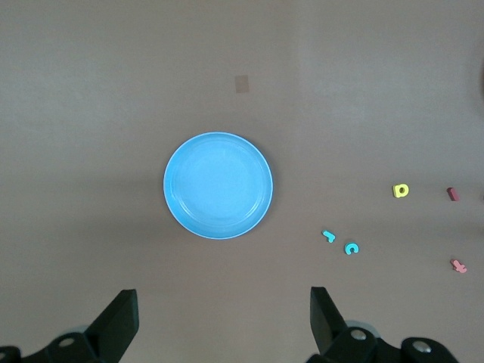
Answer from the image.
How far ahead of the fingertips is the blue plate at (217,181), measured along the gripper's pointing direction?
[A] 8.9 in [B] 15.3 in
B
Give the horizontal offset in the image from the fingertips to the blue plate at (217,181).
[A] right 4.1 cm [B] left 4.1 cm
B
